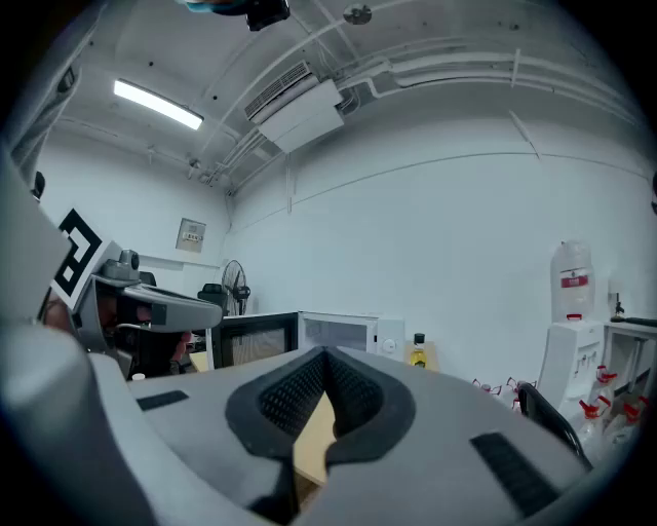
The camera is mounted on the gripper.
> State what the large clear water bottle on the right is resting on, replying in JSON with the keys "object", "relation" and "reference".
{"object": "large clear water bottle", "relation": "on", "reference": "white water dispenser"}
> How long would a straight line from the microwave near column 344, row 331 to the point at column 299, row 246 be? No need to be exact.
About 1.0 metres, straight-line.
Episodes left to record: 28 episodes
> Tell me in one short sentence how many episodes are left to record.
There are 28 episodes left to record.
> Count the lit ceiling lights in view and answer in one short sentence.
There is one lit ceiling light in view.
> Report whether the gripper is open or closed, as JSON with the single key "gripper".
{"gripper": "open"}
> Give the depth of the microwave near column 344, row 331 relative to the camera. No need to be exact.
That's 0.8 metres.
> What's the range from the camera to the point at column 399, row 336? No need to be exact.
I'd estimate 0.4 metres.
